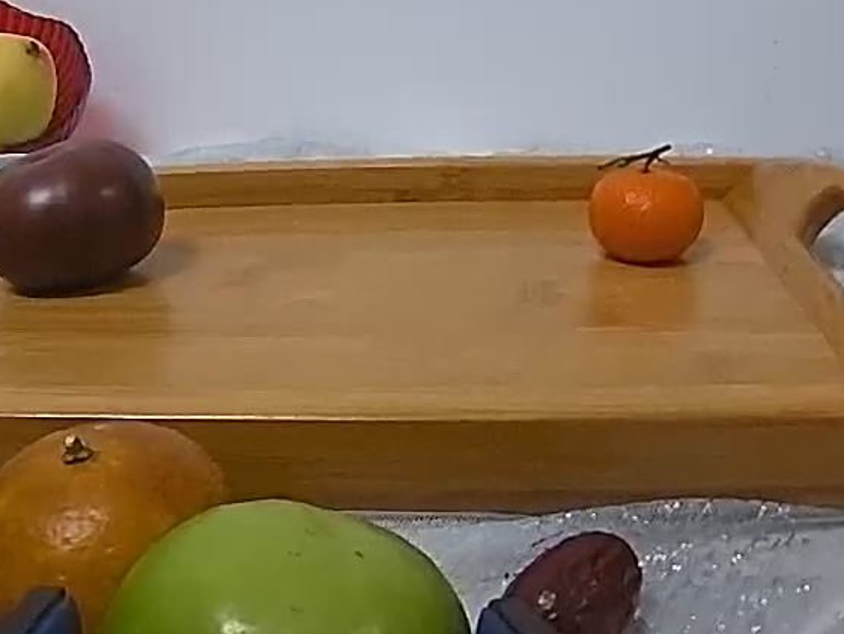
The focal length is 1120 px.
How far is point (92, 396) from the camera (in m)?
0.251
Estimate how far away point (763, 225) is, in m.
0.387
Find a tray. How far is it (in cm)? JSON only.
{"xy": [405, 330], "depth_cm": 32.9}
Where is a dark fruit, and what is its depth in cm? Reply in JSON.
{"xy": [69, 214], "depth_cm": 37.3}
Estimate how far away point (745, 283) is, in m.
0.346
